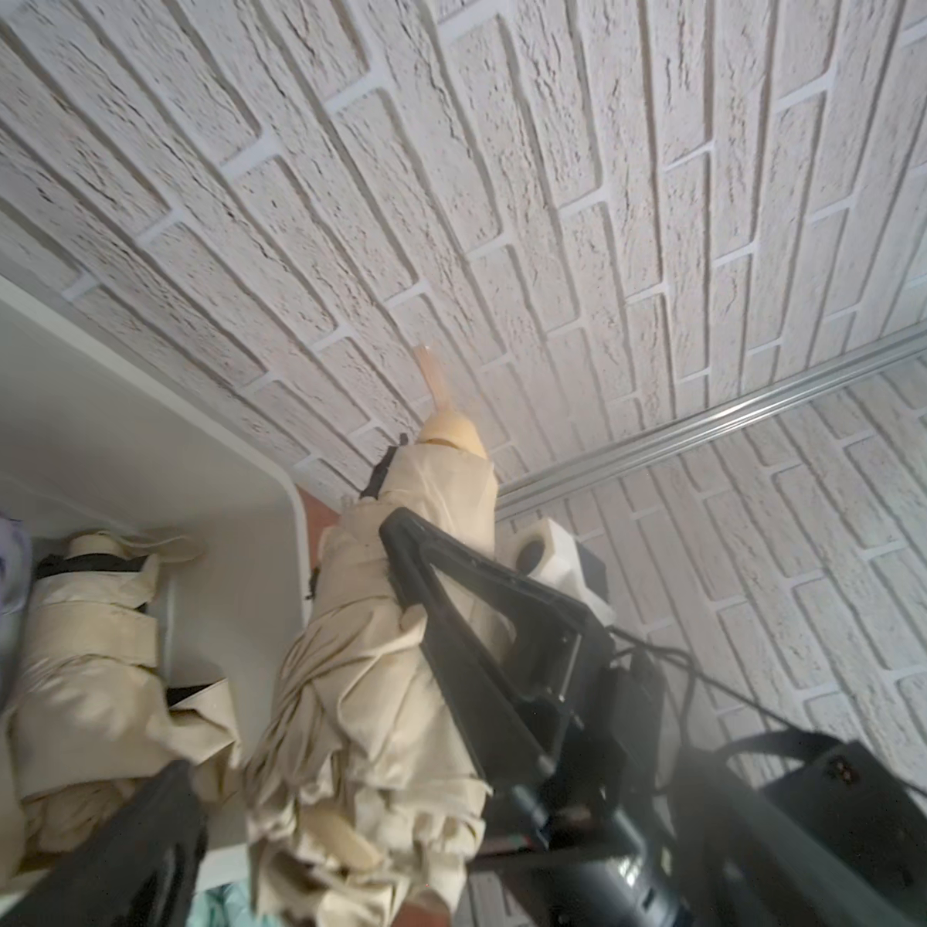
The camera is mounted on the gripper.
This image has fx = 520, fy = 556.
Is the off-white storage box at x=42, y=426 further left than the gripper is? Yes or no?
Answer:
yes
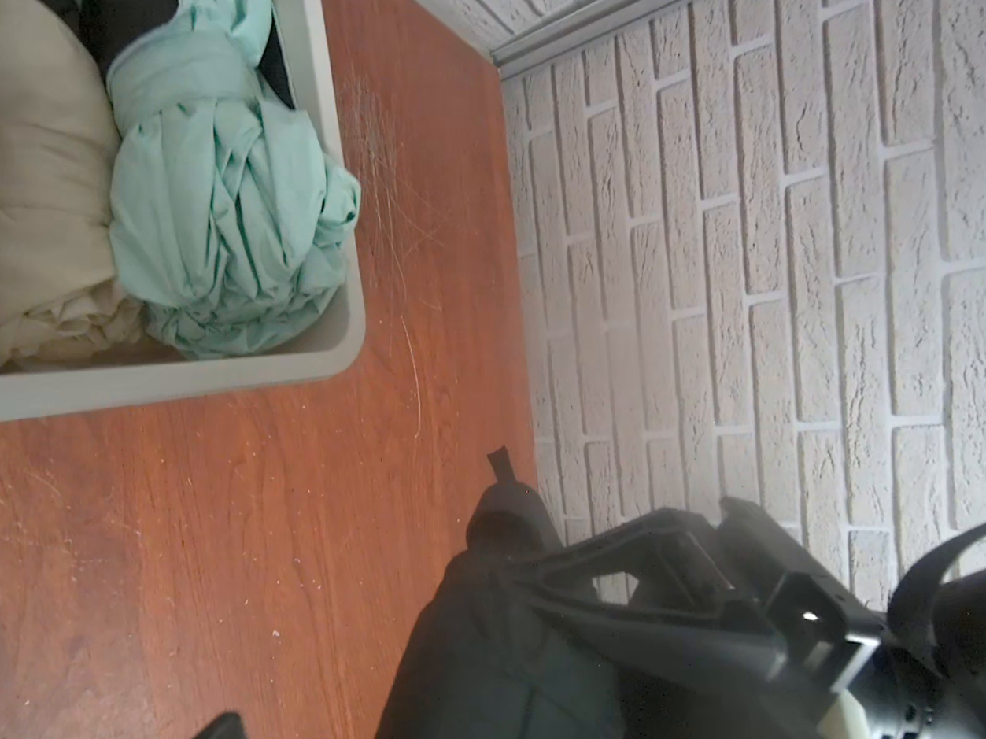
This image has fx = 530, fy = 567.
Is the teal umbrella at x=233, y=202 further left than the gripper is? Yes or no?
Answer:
yes
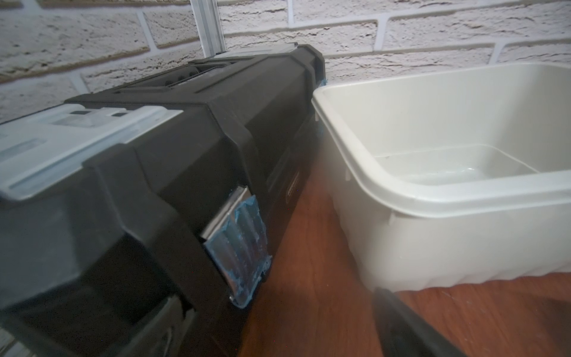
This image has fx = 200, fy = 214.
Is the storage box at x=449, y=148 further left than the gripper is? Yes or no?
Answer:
no
